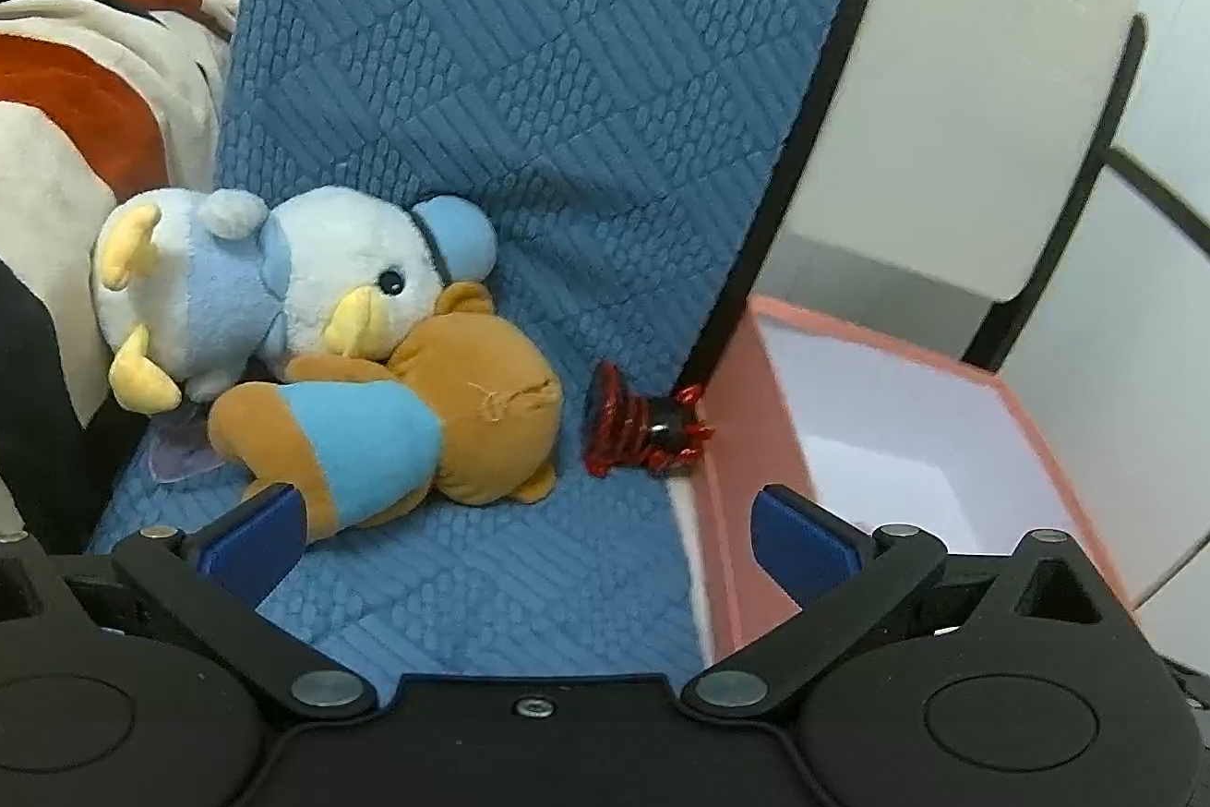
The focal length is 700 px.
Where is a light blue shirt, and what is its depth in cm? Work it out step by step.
Location: (399, 433)
Opposite edges: (347, 382), (401, 496)
Size in the image = √((401 - 347)² + (496 - 382)²) = 126 px
Real size ≈ 6.9 cm
Depth = focal length × real size / size in the image = 700 × 6.9 / 126 = 38.3 cm
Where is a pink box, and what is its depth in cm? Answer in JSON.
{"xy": [748, 461], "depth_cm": 43.5}
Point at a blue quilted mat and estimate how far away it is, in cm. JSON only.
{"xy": [536, 63], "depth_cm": 40.1}
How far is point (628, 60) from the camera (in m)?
0.40
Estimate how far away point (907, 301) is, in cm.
74.6
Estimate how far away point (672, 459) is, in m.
0.49
